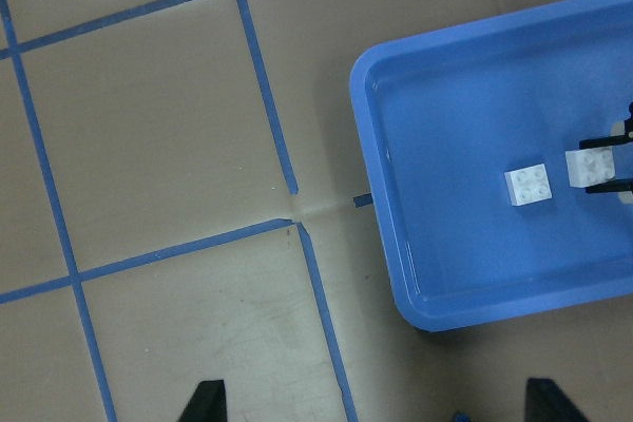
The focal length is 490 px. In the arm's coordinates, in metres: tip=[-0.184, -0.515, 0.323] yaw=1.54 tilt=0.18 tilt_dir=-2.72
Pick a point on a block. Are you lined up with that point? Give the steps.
Block: at (525, 183)
Spot straight below the gripper: (379, 283)
Offset right in the image ≈ 0.138 m
Offset up in the image ≈ 0.097 m
Image right, in the arm's axes = (cos(yaw), sin(yaw)) = (cos(1.54), sin(1.54)) = (0.031, 1.000)
Image up, in the arm's axes = (-sin(yaw), cos(yaw)) = (-1.000, 0.031)
Move = offset right × image right + offset up × image up = 0.138 × (0.031, 1.000) + 0.097 × (-1.000, 0.031) = (-0.093, 0.141) m
Goal = tip + move = (-0.184, -0.515) + (-0.093, 0.141) = (-0.277, -0.374) m
Distance to move = √((-0.093)² + 0.141²) = 0.169 m
Lined up (within 0.02 m)? 0.169 ≥ 0.02, so no
